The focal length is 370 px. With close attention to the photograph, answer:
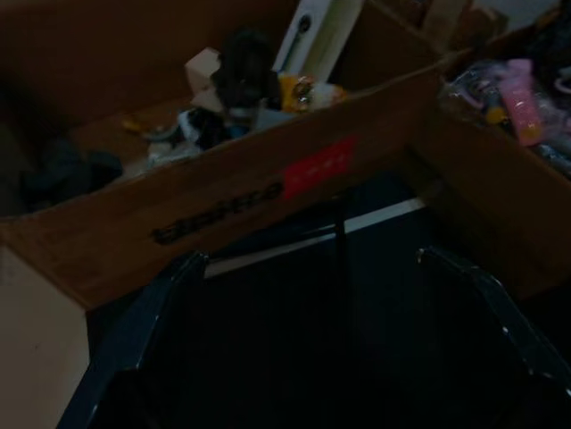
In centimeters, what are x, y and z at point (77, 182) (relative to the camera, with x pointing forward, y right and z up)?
(33.7, -19.7, 2.8)

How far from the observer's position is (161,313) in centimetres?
7.4

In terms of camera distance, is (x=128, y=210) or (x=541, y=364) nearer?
(x=541, y=364)

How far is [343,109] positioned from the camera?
312 mm

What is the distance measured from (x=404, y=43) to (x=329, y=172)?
0.177m

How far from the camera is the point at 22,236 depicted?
239mm

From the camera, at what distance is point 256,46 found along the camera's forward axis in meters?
0.397

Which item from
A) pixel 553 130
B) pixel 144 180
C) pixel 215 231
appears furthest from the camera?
pixel 553 130

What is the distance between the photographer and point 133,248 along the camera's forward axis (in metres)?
0.309

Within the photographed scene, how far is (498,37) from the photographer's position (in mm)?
820

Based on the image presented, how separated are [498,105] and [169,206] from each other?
2.067 ft

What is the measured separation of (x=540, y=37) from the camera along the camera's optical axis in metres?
0.807

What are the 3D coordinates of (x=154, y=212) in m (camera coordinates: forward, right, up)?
(0.286, -0.105, 0.001)

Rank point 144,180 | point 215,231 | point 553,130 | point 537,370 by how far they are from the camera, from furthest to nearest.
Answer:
point 553,130 → point 215,231 → point 144,180 → point 537,370

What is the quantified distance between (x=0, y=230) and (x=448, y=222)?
0.901 meters

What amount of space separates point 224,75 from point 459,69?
604mm

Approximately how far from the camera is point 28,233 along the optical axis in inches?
9.44

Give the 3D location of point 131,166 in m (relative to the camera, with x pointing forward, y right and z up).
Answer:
(0.488, -0.211, 0.062)

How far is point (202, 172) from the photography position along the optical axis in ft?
0.915

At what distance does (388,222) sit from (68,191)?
743mm

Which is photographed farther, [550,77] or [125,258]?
[550,77]

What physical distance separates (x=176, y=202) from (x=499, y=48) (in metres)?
0.875

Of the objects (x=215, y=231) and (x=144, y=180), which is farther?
(x=215, y=231)
